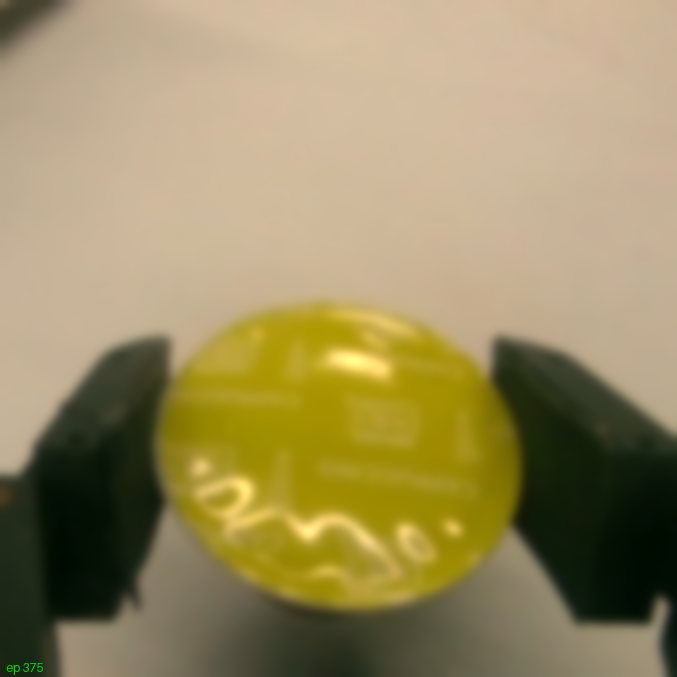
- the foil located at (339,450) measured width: 5cm.
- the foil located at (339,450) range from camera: 8cm.
